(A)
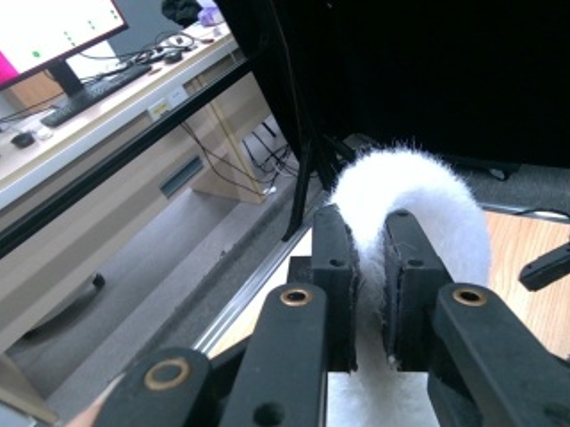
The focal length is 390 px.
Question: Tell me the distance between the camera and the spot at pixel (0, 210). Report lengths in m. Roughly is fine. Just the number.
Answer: 1.2

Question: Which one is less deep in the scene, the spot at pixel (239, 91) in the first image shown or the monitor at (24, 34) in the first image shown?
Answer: monitor at (24, 34) in the first image shown

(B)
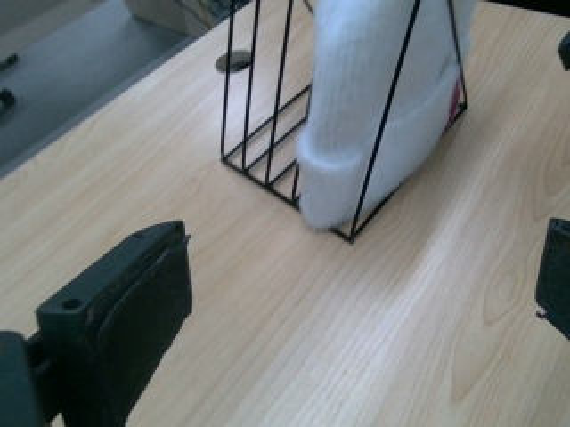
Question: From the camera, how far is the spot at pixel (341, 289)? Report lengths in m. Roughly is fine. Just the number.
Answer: 0.3

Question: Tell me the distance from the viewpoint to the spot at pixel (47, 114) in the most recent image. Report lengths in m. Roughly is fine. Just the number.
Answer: 1.5

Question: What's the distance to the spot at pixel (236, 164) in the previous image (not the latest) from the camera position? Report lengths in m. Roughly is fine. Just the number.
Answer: 1.8

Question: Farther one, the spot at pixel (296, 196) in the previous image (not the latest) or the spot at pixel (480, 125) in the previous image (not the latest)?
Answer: spot at pixel (296, 196) in the previous image (not the latest)

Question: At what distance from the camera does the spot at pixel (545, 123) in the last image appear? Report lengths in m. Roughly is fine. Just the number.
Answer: 0.3

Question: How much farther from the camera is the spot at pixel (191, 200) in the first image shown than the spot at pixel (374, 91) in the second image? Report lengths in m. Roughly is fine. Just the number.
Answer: 1.9

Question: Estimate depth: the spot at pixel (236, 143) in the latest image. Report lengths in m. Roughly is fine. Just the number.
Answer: 0.4

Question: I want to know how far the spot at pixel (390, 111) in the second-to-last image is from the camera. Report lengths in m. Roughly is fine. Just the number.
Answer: 1.6

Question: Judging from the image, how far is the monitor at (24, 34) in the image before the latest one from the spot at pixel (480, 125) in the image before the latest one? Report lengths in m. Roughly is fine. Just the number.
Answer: 1.6

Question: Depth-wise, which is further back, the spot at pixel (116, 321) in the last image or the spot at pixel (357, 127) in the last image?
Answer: spot at pixel (357, 127) in the last image

